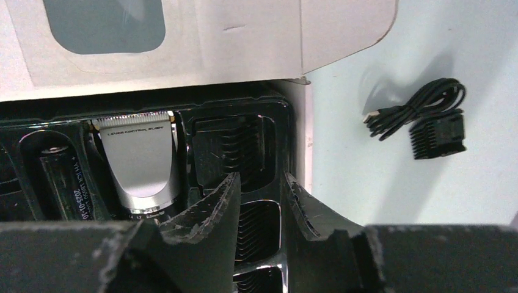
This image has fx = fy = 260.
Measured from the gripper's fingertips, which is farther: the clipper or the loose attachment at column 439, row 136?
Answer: The loose attachment.
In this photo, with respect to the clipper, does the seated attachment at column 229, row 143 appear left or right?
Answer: Right.
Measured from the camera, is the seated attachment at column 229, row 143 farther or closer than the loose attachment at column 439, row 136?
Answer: Closer.
